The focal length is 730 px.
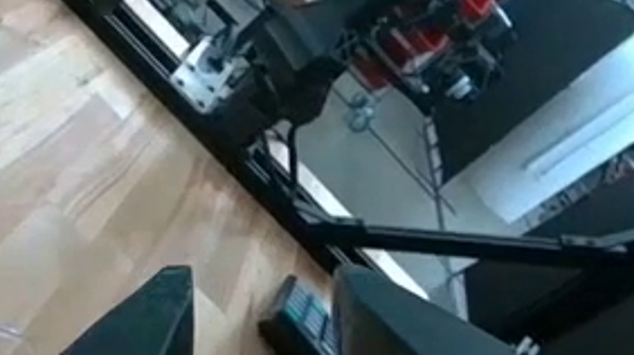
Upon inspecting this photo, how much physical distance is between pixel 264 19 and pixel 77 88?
20.2 cm

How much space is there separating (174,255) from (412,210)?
3.780m

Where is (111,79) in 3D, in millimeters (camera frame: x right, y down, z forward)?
(-192, -91, 659)

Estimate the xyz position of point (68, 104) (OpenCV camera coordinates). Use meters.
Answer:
(-0.204, -0.060, 0.574)

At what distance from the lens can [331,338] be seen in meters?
0.604

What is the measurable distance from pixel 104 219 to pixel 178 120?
0.729 feet

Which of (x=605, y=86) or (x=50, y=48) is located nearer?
(x=50, y=48)

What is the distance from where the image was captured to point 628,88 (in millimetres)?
4887

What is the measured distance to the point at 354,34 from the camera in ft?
2.260

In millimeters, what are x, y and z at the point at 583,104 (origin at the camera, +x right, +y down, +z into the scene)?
(1676, -469, 4961)

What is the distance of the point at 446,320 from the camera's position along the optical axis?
0.294ft

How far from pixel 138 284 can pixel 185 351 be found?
1.415 feet

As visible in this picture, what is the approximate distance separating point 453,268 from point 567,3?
6.476ft

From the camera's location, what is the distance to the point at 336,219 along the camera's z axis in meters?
0.767

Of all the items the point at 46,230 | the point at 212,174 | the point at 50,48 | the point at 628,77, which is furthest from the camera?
the point at 628,77

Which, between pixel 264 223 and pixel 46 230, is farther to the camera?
pixel 264 223

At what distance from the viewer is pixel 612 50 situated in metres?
4.850

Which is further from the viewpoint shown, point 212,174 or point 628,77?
point 628,77

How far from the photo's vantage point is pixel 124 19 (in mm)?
725

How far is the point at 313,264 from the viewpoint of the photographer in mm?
757

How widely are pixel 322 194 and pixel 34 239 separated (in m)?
0.479

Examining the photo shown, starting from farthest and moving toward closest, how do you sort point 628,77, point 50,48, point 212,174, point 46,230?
point 628,77 → point 212,174 → point 50,48 → point 46,230

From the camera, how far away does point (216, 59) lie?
83.2 centimetres
